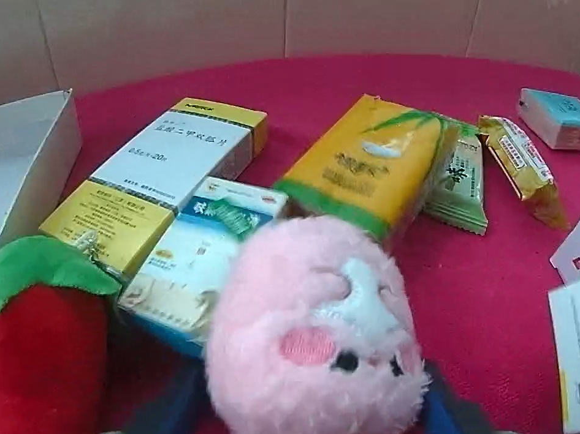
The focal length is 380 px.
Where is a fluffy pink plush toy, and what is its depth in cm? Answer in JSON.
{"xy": [317, 376], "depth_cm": 8.0}
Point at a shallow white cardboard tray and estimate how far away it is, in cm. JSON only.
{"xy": [7, 158], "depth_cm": 18.8}
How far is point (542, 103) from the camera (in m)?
0.223
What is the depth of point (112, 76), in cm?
25.2
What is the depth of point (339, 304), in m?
0.090
